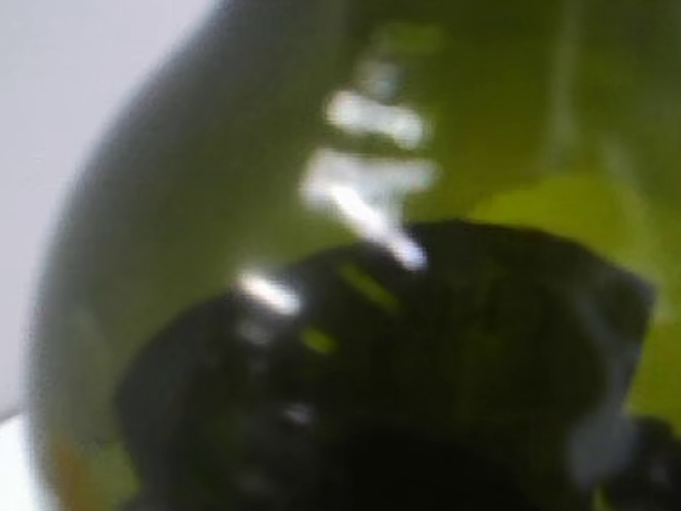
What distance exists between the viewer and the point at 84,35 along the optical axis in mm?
339

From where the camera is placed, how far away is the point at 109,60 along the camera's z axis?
0.35 meters

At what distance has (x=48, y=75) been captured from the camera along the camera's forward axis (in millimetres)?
335

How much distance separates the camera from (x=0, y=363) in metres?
0.36
